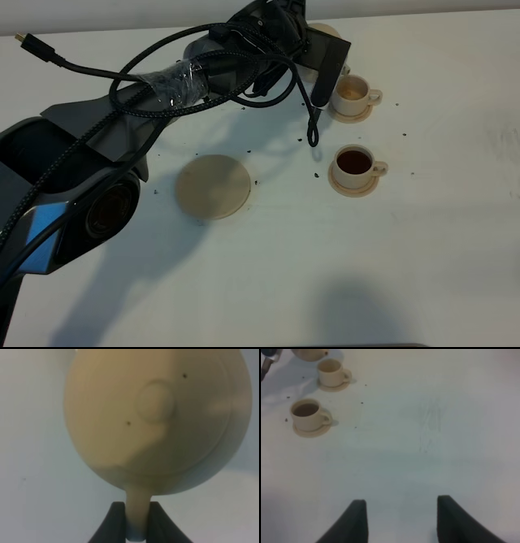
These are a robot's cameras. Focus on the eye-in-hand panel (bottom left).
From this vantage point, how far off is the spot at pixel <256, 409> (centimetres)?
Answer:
15.9 cm
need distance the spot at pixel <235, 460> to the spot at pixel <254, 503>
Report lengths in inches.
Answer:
1.6 in
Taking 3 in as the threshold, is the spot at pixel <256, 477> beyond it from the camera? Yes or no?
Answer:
Yes
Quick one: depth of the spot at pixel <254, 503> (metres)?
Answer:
0.195 m
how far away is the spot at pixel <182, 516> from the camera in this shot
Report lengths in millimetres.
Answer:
228 mm
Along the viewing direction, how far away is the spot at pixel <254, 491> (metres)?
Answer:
0.191 m
